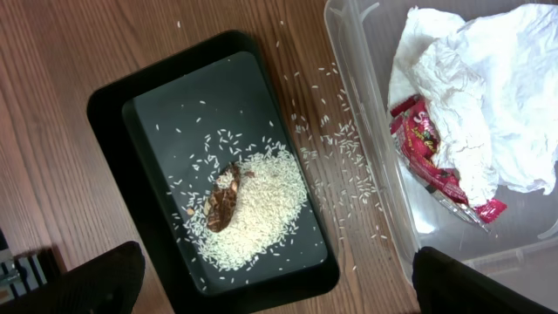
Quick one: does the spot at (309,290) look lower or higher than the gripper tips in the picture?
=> The spot at (309,290) is lower in the picture.
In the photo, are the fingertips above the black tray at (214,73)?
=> No.
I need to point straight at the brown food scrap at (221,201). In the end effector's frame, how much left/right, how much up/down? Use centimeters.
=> You'd move 6.0 centimeters left and 9.8 centimeters down.
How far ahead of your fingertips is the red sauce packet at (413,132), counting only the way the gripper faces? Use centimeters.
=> Close to 17.6 centimeters.
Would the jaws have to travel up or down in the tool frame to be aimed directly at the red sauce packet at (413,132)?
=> You'd move down.
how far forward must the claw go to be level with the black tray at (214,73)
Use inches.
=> 9.2 inches ahead.
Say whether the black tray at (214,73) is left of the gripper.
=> yes
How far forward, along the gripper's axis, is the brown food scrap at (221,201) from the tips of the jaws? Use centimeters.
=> Roughly 17.3 centimeters ahead of the tips.
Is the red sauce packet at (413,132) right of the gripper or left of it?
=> My answer: right.
